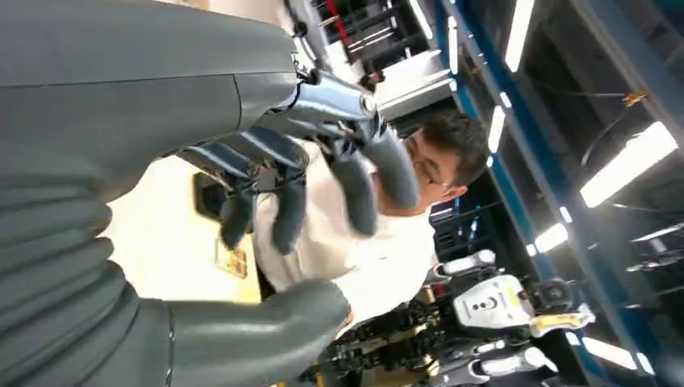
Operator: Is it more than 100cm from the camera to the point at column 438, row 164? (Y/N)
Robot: N
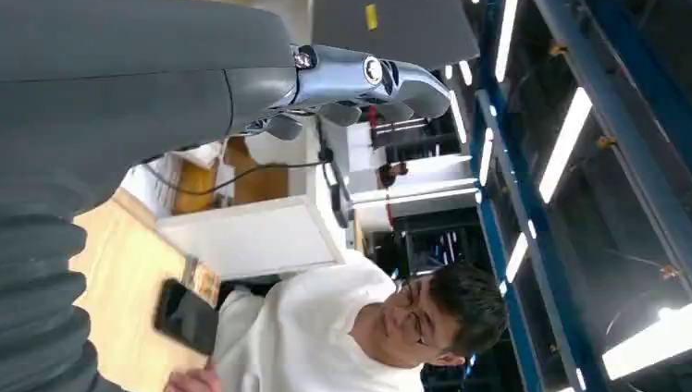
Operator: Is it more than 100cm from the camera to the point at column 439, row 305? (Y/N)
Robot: N
